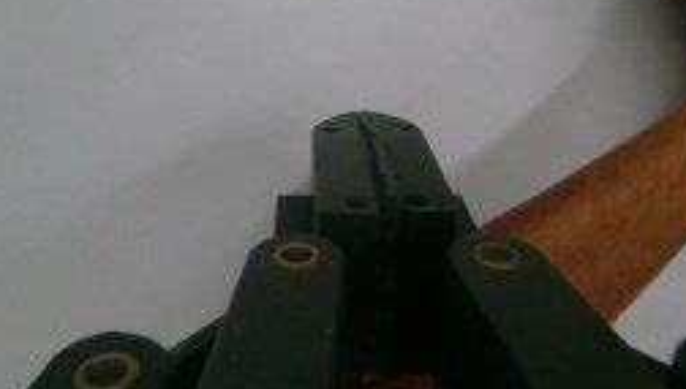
**Question:** Tell me the distance from the camera to point x=589, y=229.
**Answer:** ~9.1 centimeters

**Question:** Point x=219, y=202 is less than 5 centimeters from camera, true? True or false?
**Answer:** false

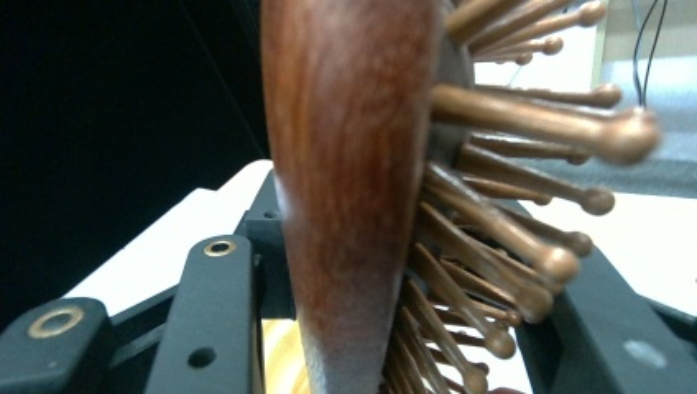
**Question:** Tell me the distance from the camera to point x=244, y=87.
**Answer:** ~124.7 centimeters

**Question:** Point x=533, y=288 is less than 3 centimeters from camera, true? True or false?
**Answer:** false

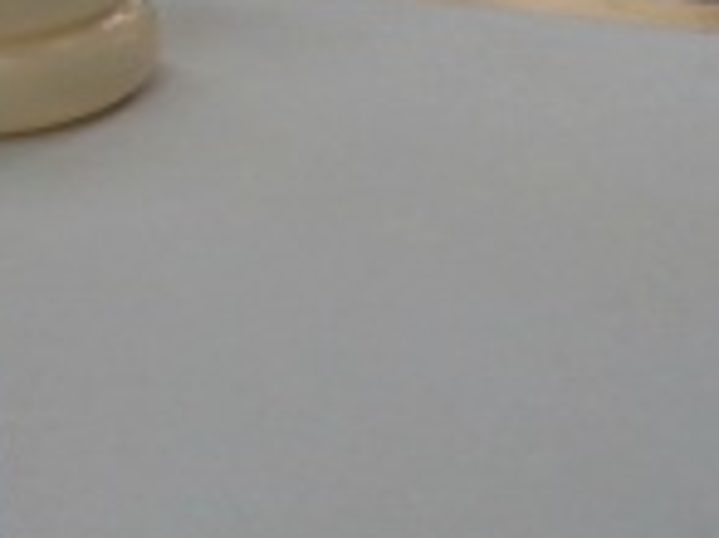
**Question:** Tell me the distance from the camera to point x=374, y=163.
**Answer:** ~33.6 centimeters

**Question:** Point x=613, y=100 is less than 20 centimeters from camera, true? True or false?
**Answer:** false

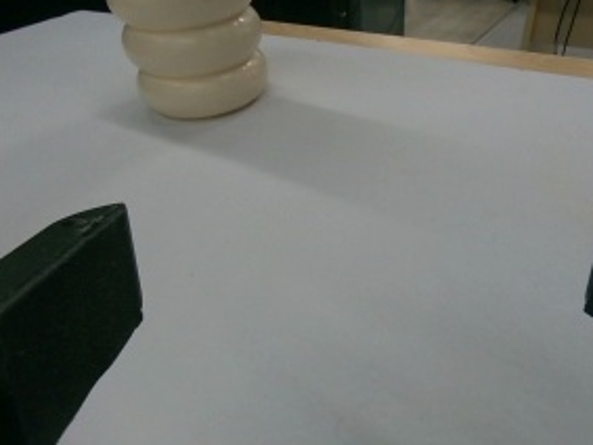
**Question:** Tell me the distance from the camera to point x=422, y=13.
**Answer:** ~289.6 centimeters

**Question:** Point x=143, y=11 is less than 17 centimeters from camera, true? True or false?
**Answer:** false

